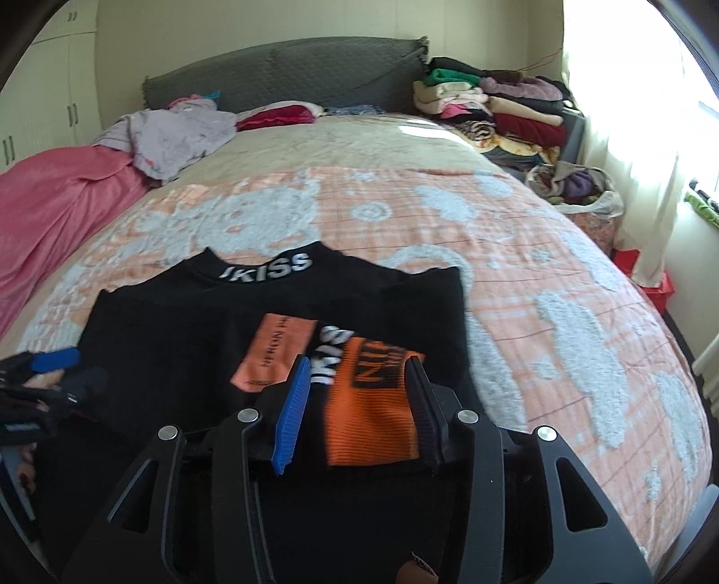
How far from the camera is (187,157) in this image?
69.4 centimetres

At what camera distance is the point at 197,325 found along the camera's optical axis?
0.671 feet

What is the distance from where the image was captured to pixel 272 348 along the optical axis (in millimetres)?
188

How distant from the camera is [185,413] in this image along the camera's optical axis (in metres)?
0.14

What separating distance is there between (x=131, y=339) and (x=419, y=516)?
265 millimetres

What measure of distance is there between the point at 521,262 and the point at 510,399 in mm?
201

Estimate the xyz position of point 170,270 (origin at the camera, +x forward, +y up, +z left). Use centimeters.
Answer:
(25.5, 2.7, 20.6)

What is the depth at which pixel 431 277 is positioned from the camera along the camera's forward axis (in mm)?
234

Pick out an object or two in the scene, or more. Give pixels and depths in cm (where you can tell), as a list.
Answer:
- lilac garment [175,135]: 69.8 cm
- laundry basket [575,189]: 93.3 cm
- orange cuff [373,400]: 15.4 cm
- pink blanket [59,202]

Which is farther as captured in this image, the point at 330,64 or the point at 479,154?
the point at 330,64

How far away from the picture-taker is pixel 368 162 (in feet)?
1.96

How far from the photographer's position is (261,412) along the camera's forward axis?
7.7cm

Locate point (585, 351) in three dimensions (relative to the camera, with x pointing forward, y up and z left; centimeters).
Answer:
(18.7, -5.3, -21.3)

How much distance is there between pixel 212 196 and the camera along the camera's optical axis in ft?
1.50

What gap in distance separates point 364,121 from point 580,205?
1123mm

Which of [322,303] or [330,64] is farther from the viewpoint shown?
[330,64]

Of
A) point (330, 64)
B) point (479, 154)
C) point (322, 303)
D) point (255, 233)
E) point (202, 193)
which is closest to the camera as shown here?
point (322, 303)

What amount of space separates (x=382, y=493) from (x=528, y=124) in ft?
5.70
